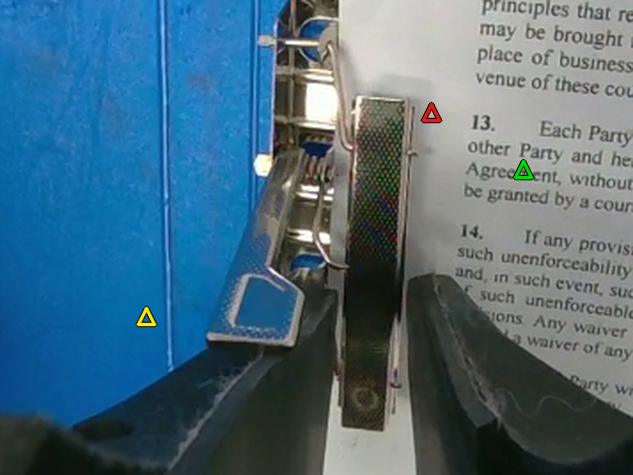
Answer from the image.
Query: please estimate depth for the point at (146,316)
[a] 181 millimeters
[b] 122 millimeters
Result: a
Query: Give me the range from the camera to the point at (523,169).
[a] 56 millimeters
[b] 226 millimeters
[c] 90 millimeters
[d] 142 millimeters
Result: d
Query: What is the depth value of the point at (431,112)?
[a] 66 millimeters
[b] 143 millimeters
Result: b
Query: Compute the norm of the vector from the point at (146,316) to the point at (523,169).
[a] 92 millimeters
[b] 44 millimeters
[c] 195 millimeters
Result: a
